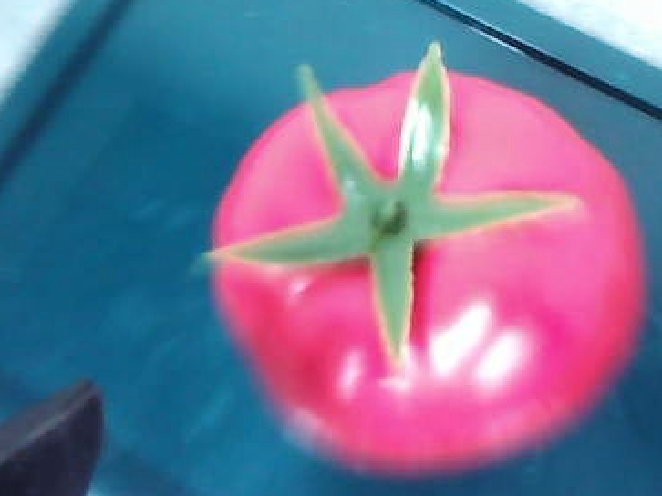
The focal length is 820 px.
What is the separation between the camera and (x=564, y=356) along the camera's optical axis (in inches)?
5.30

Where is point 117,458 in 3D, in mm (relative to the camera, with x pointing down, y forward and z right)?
(49, 202, -50)

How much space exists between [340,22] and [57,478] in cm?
14.2

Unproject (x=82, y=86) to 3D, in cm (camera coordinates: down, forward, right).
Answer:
(-4.3, 22.4, -6.5)

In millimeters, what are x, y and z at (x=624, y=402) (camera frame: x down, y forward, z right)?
(36, 188, 68)

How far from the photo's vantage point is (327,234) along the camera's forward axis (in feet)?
0.455

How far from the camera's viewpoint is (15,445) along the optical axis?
10.6 cm

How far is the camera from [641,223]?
195 millimetres

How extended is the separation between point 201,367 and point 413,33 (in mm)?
101

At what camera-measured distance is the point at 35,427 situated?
110mm

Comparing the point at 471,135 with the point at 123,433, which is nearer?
the point at 471,135

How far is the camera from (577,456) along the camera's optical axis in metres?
0.187

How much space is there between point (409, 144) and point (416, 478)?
0.289ft

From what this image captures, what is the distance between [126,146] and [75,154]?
0.013 metres

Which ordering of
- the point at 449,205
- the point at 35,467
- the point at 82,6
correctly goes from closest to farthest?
the point at 35,467 < the point at 449,205 < the point at 82,6

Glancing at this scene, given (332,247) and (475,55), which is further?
(475,55)

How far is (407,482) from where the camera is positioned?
0.191 m

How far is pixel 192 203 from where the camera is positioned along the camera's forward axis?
213 mm

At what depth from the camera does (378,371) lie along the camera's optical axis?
13.8cm

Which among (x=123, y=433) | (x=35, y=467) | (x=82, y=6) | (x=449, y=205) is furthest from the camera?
(x=82, y=6)

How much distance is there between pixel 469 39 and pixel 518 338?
0.350ft

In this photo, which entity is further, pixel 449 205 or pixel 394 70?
pixel 394 70
